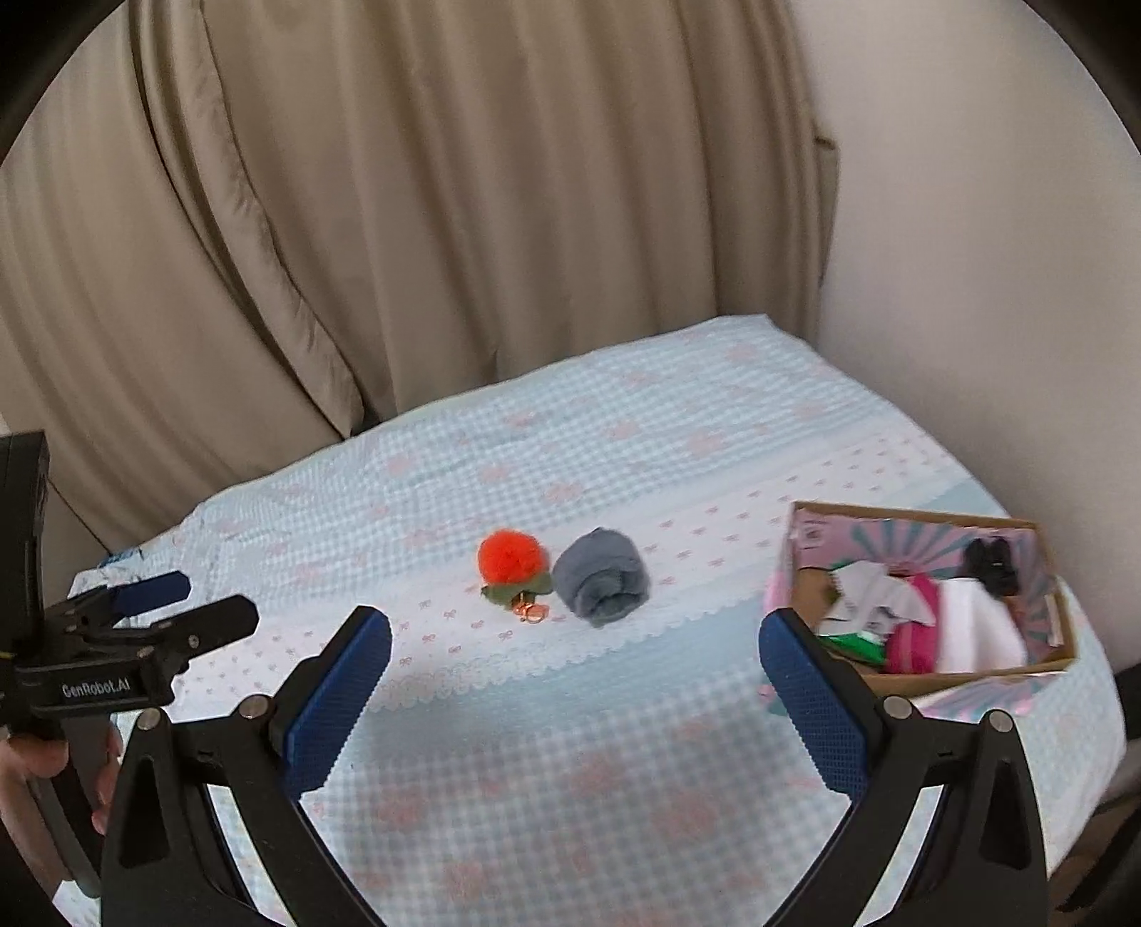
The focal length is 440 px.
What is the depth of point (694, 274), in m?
0.792
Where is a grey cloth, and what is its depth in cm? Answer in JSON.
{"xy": [600, 574], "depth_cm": 41.2}
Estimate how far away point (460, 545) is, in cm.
54.6
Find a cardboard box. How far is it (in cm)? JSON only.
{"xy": [826, 535], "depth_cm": 36.6}
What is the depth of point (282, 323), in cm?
61.3
